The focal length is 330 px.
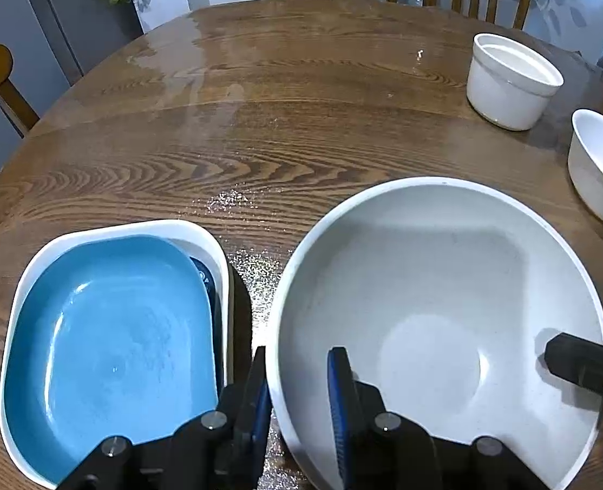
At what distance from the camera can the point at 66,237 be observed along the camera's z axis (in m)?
0.158

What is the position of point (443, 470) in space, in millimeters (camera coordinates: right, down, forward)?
(33, 52, 59)

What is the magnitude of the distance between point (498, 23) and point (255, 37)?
45.84 inches

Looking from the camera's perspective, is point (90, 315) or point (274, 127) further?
point (274, 127)

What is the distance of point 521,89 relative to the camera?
0.190m

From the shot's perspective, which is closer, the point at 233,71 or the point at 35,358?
the point at 35,358

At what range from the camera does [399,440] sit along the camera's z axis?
6.5 centimetres

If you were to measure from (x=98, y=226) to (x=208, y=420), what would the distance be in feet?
0.610

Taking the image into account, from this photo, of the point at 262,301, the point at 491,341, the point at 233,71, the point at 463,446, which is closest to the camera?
the point at 463,446

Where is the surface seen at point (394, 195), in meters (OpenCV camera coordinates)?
(0.038, -0.020, 0.131)

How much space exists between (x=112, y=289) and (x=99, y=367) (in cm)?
4.3

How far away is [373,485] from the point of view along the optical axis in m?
0.060

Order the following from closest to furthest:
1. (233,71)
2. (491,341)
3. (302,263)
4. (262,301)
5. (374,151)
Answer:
1. (302,263)
2. (491,341)
3. (262,301)
4. (374,151)
5. (233,71)

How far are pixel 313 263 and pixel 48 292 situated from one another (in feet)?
0.507

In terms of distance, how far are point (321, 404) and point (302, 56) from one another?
0.316 m

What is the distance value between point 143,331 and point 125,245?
4.4 cm

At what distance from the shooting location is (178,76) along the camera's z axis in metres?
0.302

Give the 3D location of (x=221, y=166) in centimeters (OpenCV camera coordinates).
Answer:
(-5.5, -5.5, 22.1)

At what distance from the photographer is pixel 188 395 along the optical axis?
0.429 ft

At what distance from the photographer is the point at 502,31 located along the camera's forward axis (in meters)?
0.376

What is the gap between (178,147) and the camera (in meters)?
0.237

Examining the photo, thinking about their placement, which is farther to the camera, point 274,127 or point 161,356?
point 274,127

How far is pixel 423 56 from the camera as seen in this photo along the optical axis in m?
0.301
